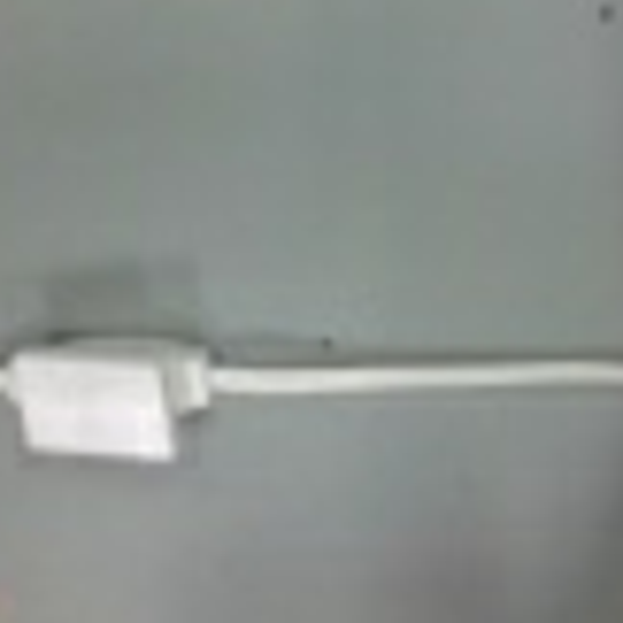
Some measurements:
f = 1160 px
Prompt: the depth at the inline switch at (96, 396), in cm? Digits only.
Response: 33.0

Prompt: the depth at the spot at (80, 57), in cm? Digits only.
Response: 32.0

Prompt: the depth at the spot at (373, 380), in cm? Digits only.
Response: 34.5

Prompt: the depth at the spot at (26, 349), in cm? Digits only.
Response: 34.2

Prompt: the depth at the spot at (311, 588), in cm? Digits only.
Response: 38.1

